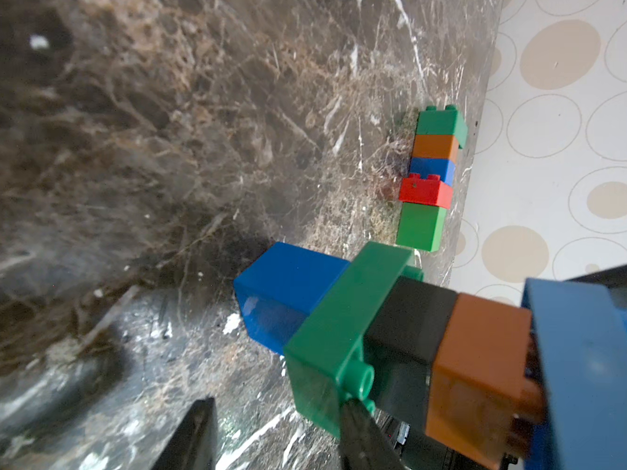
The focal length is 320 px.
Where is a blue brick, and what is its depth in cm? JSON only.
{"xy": [287, 281], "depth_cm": 12.5}
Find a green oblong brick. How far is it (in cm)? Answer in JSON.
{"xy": [327, 367], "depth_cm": 9.0}
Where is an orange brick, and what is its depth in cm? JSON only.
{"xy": [436, 147], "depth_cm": 27.9}
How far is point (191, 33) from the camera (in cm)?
9.7
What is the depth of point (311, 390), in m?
0.098
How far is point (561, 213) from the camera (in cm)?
57.5
